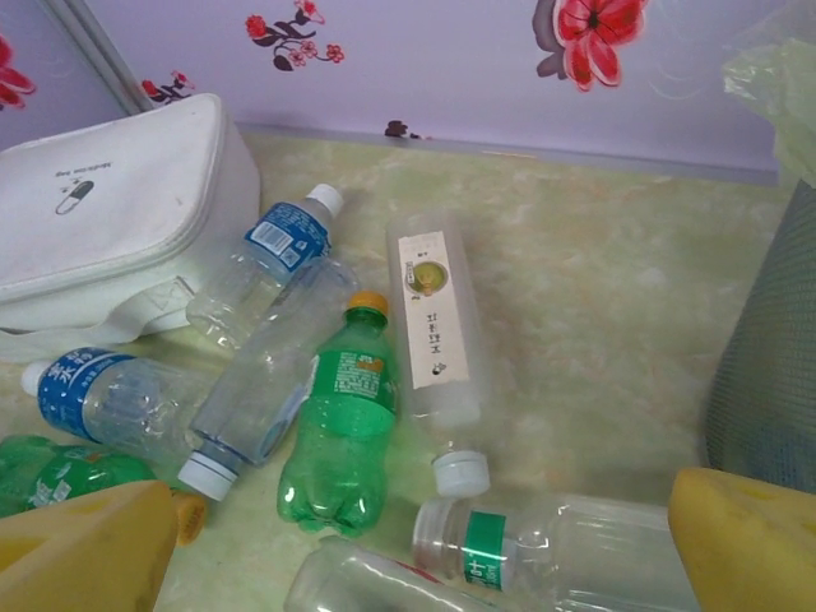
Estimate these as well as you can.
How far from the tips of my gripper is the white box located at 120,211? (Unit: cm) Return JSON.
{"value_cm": 40}
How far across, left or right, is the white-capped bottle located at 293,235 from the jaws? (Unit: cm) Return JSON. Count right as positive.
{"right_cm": -9}
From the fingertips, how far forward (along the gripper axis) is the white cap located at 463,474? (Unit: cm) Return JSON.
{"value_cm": 14}
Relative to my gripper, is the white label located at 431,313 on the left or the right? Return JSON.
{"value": "right"}
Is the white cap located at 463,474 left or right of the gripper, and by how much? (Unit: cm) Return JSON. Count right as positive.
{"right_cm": 3}
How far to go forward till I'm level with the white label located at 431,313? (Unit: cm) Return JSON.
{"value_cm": 22}
